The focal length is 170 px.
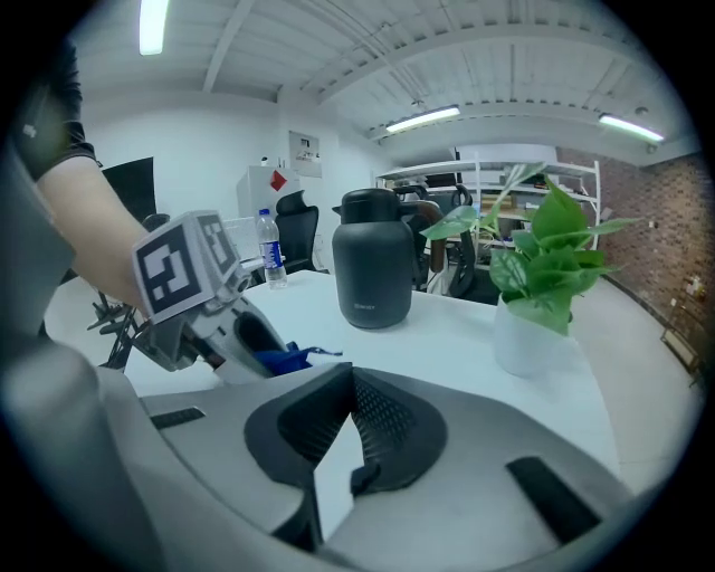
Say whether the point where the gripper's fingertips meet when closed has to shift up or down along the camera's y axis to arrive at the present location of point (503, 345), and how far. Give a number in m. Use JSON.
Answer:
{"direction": "down", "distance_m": 0.022}

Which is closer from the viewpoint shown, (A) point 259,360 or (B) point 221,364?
(B) point 221,364

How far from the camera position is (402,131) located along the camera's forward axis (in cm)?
272.4

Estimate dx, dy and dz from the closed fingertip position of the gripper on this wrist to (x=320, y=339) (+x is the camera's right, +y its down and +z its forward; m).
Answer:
(-0.051, 0.037, 0.149)

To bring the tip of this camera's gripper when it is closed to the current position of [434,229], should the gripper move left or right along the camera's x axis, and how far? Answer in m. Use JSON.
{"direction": "right", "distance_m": 0.105}

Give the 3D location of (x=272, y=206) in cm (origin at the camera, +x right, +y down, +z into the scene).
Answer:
(-76.9, -69.1, 135.8)

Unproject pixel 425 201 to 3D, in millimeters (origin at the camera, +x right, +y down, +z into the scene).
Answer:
(102, -120, 227)

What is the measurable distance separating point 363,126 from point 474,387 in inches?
152.34

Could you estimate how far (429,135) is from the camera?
8.422 ft

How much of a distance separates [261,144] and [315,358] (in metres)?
2.282

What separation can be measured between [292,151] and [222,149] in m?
0.800

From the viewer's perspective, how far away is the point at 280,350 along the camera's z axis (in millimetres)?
190

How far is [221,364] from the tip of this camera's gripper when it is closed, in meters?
0.118

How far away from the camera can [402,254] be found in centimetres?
23.4

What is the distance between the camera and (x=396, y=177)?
10.253ft

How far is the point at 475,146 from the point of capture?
256.7 cm

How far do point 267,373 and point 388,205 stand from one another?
0.256 m

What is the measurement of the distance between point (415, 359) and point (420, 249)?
4.263 ft

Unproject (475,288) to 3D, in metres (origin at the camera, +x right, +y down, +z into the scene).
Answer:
(0.785, 0.044, 0.981)

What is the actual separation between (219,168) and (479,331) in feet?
7.275

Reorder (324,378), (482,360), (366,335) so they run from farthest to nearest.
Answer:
(366,335), (482,360), (324,378)

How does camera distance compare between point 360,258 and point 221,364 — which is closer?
point 221,364

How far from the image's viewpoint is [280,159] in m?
1.606

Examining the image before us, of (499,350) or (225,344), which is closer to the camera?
(225,344)

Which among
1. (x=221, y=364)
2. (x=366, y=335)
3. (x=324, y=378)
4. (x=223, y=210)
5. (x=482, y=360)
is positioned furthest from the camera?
(x=223, y=210)

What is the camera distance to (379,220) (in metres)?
0.229

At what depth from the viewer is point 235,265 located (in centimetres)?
15.0
